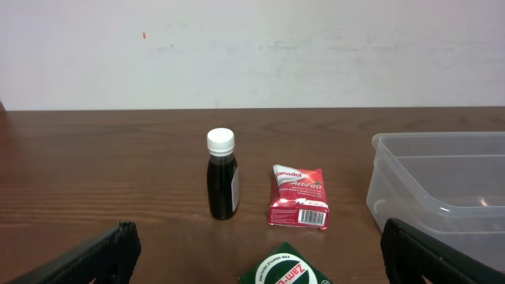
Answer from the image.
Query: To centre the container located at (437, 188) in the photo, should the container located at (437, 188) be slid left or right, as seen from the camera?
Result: left
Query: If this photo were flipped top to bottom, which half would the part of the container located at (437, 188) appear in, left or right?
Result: right
